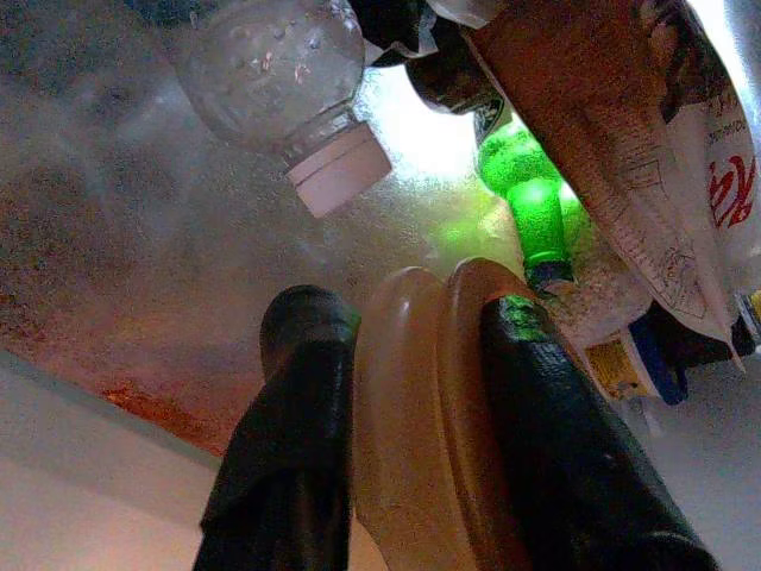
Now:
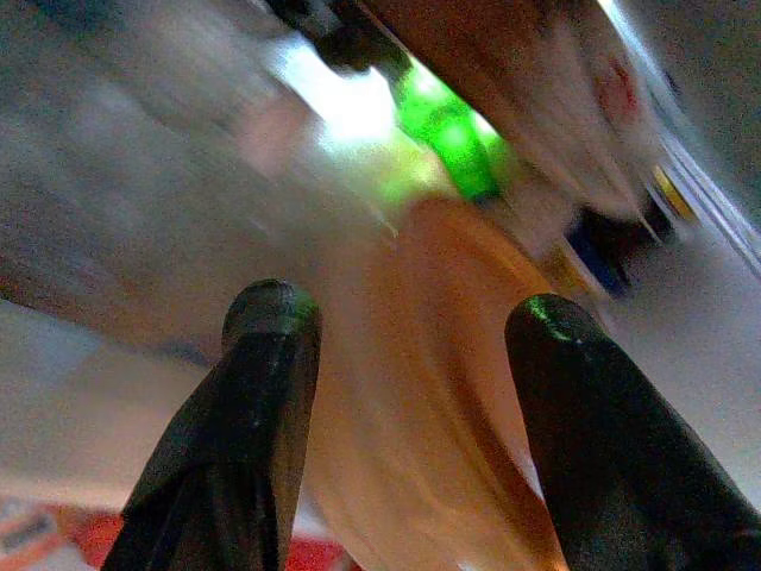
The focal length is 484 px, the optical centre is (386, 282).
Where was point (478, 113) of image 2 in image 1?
[565, 180]
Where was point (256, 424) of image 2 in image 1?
on the gripper
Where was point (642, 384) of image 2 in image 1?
on the gripper
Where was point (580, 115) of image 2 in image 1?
[685, 211]
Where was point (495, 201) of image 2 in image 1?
[559, 273]
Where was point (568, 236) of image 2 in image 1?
[633, 329]
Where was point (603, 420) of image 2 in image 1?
on the gripper
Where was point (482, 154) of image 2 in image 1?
[558, 218]
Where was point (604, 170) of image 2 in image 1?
[697, 280]
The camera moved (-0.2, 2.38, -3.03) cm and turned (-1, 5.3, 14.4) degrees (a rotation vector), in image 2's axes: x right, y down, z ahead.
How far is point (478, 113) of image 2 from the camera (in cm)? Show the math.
In image 1: (565, 180)
Lens distortion: small
Corrected for the turn = (565, 180) rotated by (1, -5.3, -14.4) degrees = (486, 139)
Disparity in y = 139 − 113 = 26 px
Pixels from centre = 139 − 282 = -143 px
Depth = (focal length × move down − pixels from centre × move ahead) ÷ disparity = (484 × 2.38 − (-143) × (-3.03)) ÷ 26 = (1151.92 − 433.29) ÷ 26 = 718.63 ÷ 26 = 27.6 cm
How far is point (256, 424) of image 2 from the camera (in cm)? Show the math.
In image 1: it moves with the camera, so can't triangulate
Estimated depth ≈ 6.1 cm
